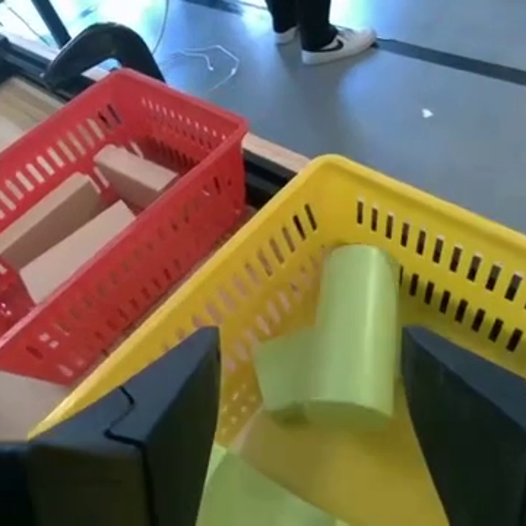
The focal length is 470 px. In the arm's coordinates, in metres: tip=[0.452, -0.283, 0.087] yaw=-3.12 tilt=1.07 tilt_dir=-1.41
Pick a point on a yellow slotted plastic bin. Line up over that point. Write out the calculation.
Yellow slotted plastic bin: pixel (525, 292)
Where the gripper would land: (355, 460)
Offset right in the image ≈ 0.065 m
Offset up in the image ≈ 0.037 m
Image right, in the arm's axes = (cos(yaw), sin(yaw)) = (cos(-3.12), sin(-3.12)) = (-1.000, -0.022)
Image up, in the arm's axes = (-sin(yaw), cos(yaw)) = (0.022, -1.000)
Move = offset right × image right + offset up × image up = 0.065 × (-1.000, -0.022) + 0.037 × (0.022, -1.000) = (-0.064, -0.038) m
Goal = tip + move = (0.452, -0.283) + (-0.064, -0.038) = (0.388, -0.321) m
Length of the move = √((-0.064)² + (-0.038)²) = 0.074 m
Lined up to begin with (within 0.02 m)? 0.074 ≥ 0.02, so no
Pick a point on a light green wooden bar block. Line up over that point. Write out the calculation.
Light green wooden bar block: pixel (336, 351)
Where the gripper would land: (355, 460)
Offset right in the image ≈ 0.000 m
Offset up in the image ≈ 0.029 m
Image right, in the arm's axes = (cos(yaw), sin(yaw)) = (cos(-3.12), sin(-3.12)) = (-1.000, -0.022)
Image up, in the arm's axes = (-sin(yaw), cos(yaw)) = (0.022, -1.000)
Move = offset right × image right + offset up × image up = 0.000 × (-1.000, -0.022) + 0.029 × (0.022, -1.000) = (0.001, -0.029) m
Goal = tip + move = (0.452, -0.283) + (0.001, -0.029) = (0.453, -0.312) m
Length of the move = √(0.001² + (-0.029)²) = 0.029 m
Lined up to begin with (within 0.02 m)? 0.029 ≥ 0.02, so no
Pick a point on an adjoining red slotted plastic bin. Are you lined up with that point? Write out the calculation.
Adjoining red slotted plastic bin: pixel (27, 278)
Where the gripper would land: (355, 460)
Offset right in the image ≈ -0.141 m
Offset up in the image ≈ 0.083 m
Image right, in the arm's axes = (cos(yaw), sin(yaw)) = (cos(-3.12), sin(-3.12)) = (-1.000, -0.022)
Image up, in the arm's axes = (-sin(yaw), cos(yaw)) = (0.022, -1.000)
Move = offset right × image right + offset up × image up = -0.141 × (-1.000, -0.022) + 0.083 × (0.022, -1.000) = (0.143, -0.080) m
Goal = tip + move = (0.452, -0.283) + (0.143, -0.080) = (0.595, -0.363) m
Length of the move = √(0.143² + (-0.080)²) = 0.164 m
Lined up (within 0.02 m)? 0.164 ≥ 0.02, so no
